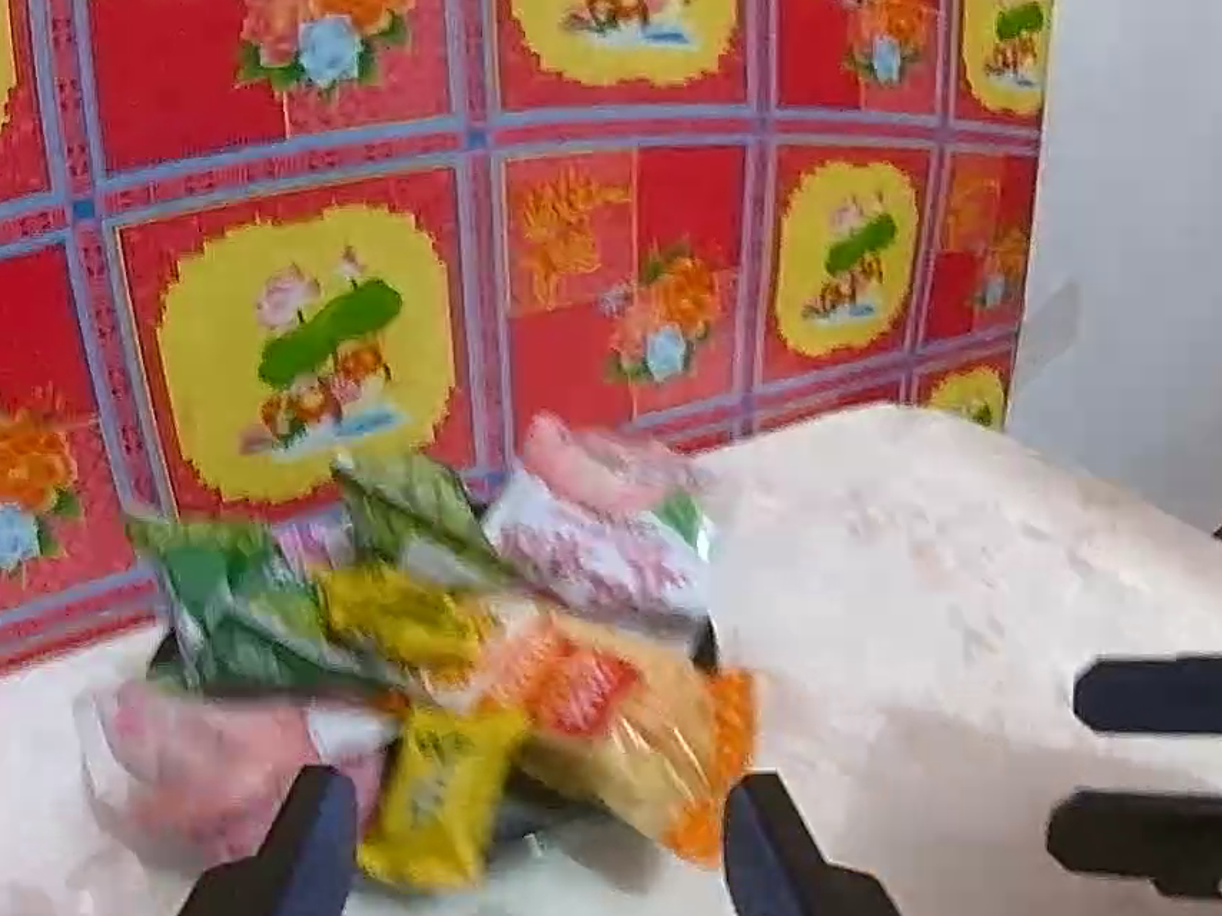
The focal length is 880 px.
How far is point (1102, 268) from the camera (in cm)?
59.9
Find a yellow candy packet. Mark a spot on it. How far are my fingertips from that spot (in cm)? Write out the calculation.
Where the fingertips would meet: at (530, 789), depth ≈ 13.1 cm
Yellow candy packet: at (438, 809), depth ≈ 18.5 cm
Forward = object depth − fingertip depth = 18.5 − 13.1 = 5.4 cm
Right of the fingertips ≈ -2.0 cm
Down from the fingertips ≈ 1.9 cm
Total distance = √(forward² + right² + down²) = √(5.4² + (-2.0)² + 1.9²) = 6.1 cm
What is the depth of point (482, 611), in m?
0.231
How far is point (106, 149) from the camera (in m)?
0.242
